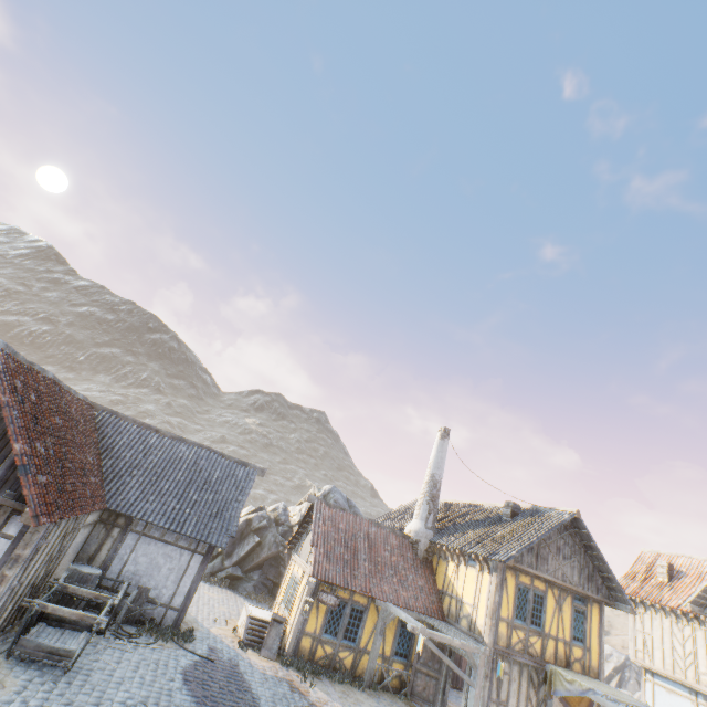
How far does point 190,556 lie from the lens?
43.0 feet

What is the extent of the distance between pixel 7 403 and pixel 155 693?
7.84 m

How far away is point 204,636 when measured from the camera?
508 inches

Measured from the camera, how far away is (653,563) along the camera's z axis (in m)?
21.1

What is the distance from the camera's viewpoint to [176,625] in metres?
12.3

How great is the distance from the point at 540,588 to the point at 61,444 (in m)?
18.2

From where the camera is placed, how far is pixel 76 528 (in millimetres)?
10352

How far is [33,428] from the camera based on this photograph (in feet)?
27.8

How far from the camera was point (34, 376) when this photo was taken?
971 centimetres

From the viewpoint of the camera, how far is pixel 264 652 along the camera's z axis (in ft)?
43.2

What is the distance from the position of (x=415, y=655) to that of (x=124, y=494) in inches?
527

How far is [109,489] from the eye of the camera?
40.9ft

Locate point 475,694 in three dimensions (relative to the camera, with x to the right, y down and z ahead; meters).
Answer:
(4.33, 12.10, 12.55)

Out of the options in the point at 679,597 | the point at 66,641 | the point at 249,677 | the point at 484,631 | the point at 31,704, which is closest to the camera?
the point at 31,704

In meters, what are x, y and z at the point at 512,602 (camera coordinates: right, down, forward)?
(6.32, 9.93, 14.09)

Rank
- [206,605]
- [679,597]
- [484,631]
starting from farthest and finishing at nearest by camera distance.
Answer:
[679,597] → [206,605] → [484,631]

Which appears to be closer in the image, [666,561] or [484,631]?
[484,631]

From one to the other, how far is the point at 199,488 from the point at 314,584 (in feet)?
19.4

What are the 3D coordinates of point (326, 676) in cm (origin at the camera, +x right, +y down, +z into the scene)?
(-102, 1213, 1327)

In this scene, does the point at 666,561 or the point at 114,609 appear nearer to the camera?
the point at 114,609

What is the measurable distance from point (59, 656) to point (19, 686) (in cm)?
104

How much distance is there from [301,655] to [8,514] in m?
11.4

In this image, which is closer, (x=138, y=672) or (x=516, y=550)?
(x=138, y=672)
